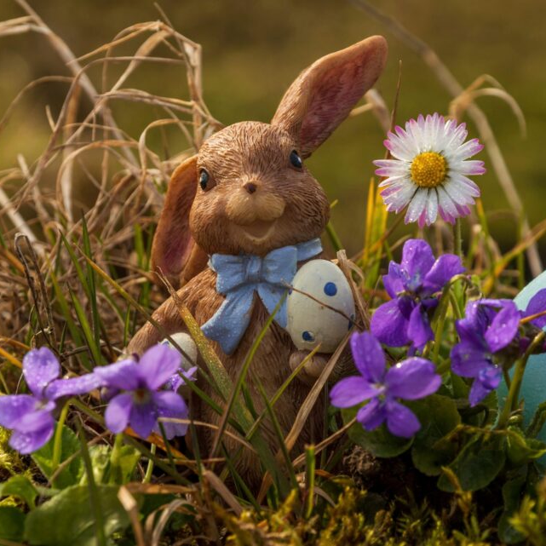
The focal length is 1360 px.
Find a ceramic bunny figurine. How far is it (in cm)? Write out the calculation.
Pixel: (254, 227)
Edge pixels: (192, 414), (325, 56)
Apparent size = sqrt((325 - 192)**2 + (414 - 56)**2) = 382 px
True size ~ 8.5 cm
Distance from the camera = focal length * true size / apparent size = 1360 * 8.5 / 382 = 30.3 cm
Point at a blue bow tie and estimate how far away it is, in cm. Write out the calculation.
Pixel: (252, 282)
Edge pixels: (205, 336), (318, 238)
Apparent size = sqrt((318 - 205)**2 + (336 - 238)**2) = 150 px
True size ~ 3.3 cm
Distance from the camera = focal length * true size / apparent size = 1360 * 3.3 / 150 = 29.9 cm
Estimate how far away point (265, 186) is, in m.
0.296
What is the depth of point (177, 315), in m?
0.305
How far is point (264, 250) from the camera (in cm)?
30.0
